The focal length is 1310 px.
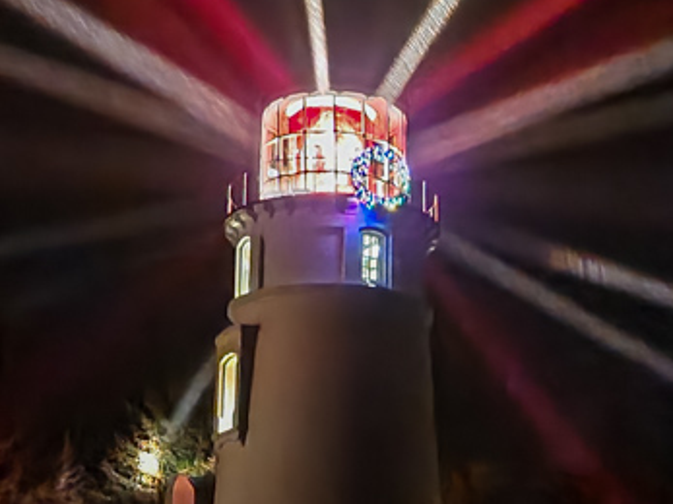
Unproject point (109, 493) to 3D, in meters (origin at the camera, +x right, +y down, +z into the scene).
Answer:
(-6.62, 7.05, 38.01)

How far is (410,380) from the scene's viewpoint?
2167 cm

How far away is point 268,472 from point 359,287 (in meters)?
3.34

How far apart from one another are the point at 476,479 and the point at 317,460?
62.9 ft

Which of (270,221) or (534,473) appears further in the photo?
(534,473)

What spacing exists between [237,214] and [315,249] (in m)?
1.81

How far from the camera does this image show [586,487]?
40.9m

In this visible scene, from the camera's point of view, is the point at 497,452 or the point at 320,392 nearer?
the point at 320,392

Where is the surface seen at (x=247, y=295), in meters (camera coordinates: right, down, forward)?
(-1.51, 0.74, 22.12)

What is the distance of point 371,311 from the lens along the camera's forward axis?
846 inches

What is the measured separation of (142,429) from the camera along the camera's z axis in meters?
40.0

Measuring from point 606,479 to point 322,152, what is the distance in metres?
23.2

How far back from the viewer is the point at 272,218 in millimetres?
21988

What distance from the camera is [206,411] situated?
41.3 metres

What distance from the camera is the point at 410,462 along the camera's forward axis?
21168mm

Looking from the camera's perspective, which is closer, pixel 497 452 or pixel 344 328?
pixel 344 328

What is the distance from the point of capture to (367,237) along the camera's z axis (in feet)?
71.6

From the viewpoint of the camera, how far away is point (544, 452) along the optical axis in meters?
41.5

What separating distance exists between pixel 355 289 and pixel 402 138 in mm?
3069

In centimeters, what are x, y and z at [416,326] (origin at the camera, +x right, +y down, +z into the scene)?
(134, 126, 2213)

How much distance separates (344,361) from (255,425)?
1.82 metres
